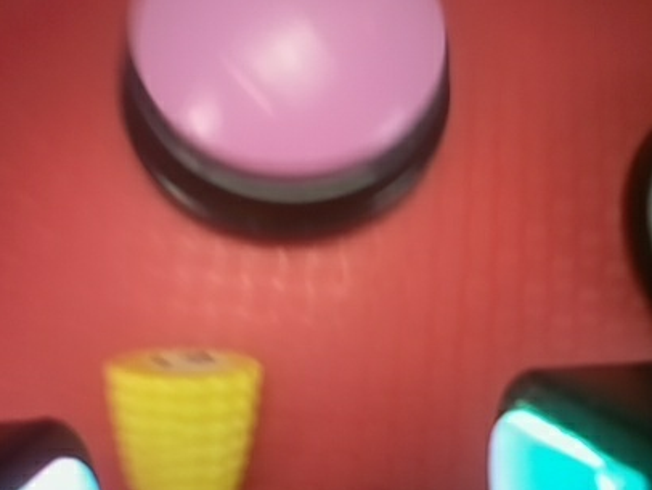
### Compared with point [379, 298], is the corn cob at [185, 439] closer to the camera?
Yes.

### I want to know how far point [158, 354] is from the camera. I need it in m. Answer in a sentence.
Seen from the camera, point [158, 354] lies at a depth of 0.128 meters.

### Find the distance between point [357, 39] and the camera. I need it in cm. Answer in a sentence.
The camera is separated from point [357, 39] by 11.8 centimeters.

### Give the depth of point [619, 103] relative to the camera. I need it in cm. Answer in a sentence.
From where the picture was taken, point [619, 103] is about 16.5 centimeters away.

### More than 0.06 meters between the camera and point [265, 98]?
Yes.

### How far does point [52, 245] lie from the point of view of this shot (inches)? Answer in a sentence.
The camera sees point [52, 245] at a depth of 5.3 inches.

